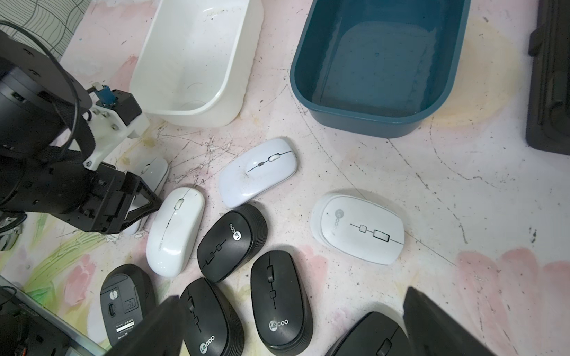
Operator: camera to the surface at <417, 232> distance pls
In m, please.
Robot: Roughly 0.247 m.
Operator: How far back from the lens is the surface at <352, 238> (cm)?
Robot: Estimated at 23.7 cm.
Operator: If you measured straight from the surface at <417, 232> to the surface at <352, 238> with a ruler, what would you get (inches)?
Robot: About 2.9 in apart.
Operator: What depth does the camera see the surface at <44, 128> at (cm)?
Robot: The surface at <44, 128> sits about 18.3 cm away.
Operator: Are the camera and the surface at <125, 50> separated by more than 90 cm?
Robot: No.
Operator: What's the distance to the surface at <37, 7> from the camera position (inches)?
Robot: Maybe 20.4 in.
